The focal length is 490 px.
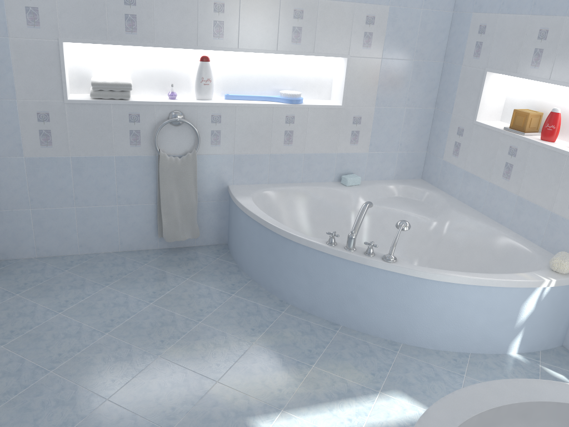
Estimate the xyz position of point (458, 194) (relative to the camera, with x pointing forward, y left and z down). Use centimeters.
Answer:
(347, -123, -13)

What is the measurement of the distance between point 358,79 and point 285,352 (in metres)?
1.93

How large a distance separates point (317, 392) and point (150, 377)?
0.76m

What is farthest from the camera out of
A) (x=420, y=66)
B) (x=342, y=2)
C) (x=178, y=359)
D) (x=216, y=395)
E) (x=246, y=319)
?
(x=420, y=66)

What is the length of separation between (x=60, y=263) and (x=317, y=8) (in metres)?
2.29

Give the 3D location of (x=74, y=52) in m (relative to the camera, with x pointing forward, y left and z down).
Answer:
(2.95, 1.26, -0.96)

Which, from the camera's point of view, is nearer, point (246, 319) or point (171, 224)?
point (246, 319)

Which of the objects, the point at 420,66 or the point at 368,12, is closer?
the point at 368,12

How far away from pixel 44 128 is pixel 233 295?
4.86 ft

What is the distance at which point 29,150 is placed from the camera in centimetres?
290

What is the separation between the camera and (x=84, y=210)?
3141 mm

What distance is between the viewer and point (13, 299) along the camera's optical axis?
2711mm

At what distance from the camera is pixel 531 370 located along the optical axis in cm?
249

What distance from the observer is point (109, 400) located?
2.09 metres

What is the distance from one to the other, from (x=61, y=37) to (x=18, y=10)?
0.77 feet

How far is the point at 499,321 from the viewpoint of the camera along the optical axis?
2.51 metres

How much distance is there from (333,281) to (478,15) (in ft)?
6.53

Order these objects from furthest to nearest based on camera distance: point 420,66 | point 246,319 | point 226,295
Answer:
point 420,66
point 226,295
point 246,319

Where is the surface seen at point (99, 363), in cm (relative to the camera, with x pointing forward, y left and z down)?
(229, 86, 70)

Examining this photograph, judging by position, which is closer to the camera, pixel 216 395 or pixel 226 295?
pixel 216 395

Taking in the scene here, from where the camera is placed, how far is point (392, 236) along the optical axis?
136 inches

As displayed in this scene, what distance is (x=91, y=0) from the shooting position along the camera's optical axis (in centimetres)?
271

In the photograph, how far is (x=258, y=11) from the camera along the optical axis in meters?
3.01
